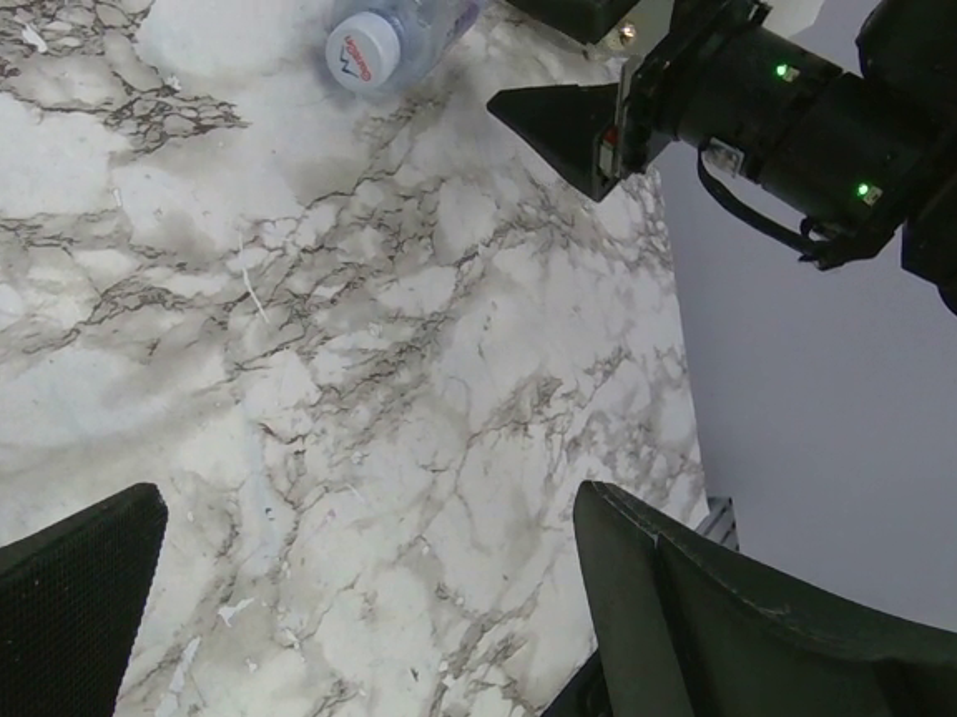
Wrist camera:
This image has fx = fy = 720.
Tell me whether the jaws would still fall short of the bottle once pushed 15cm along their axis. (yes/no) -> Yes.
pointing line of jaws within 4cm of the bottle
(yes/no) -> Yes.
